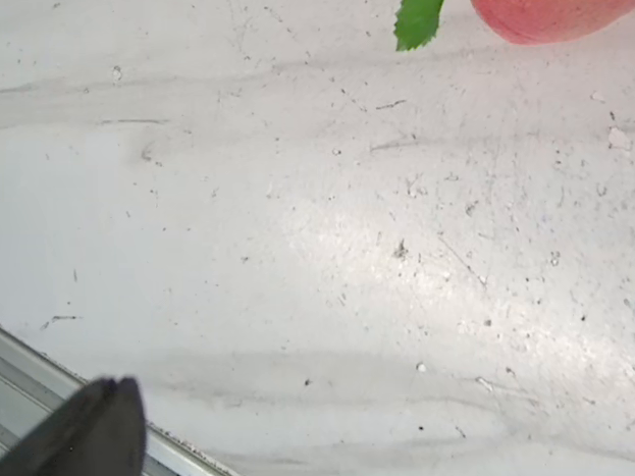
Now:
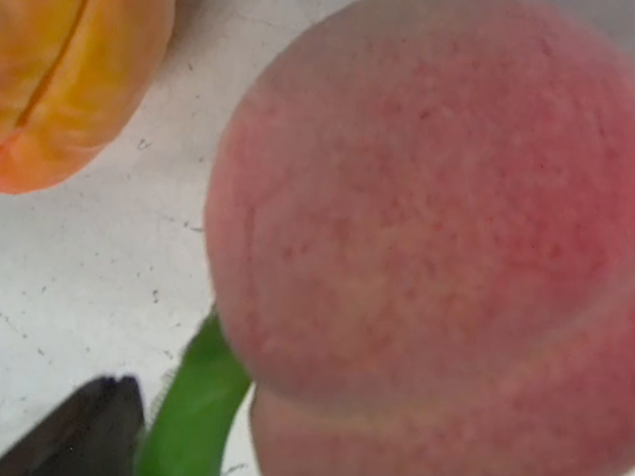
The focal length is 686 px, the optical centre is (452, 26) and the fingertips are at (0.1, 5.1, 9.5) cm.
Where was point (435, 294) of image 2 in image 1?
out of view
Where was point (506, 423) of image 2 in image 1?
out of view
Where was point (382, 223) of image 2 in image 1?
out of view
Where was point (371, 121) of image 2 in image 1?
out of view
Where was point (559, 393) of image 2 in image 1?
out of view
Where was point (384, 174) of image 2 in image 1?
out of view
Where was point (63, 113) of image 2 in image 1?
out of view
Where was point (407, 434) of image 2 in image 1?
out of view
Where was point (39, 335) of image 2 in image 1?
[289, 20]
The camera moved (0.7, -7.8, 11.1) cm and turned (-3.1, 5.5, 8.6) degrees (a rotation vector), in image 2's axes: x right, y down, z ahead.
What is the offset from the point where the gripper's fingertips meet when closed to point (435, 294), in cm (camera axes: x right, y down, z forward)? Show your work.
Same point in image 1: out of view, so can't triangulate
Depth ≈ 7.7 cm
Right of the camera ≈ -0.2 cm
Down from the camera ≈ 2.8 cm
Offset = (right, down, depth) − fingertips = (-0.2, 2.8, 7.7) − (0.1, 5.1, 9.5) = (-0.3, -2.3, -1.8) cm
Between the fingers? no
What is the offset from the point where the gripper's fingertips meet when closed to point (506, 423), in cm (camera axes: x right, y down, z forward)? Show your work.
Same point in image 1: out of view, so can't triangulate
Depth ≈ 7.7 cm
Right of the camera ≈ 0.6 cm
Down from the camera ≈ 4.2 cm
Offset = (right, down, depth) − fingertips = (0.6, 4.2, 7.7) − (0.1, 5.1, 9.5) = (0.5, -0.9, -1.8) cm
Between the fingers? maybe
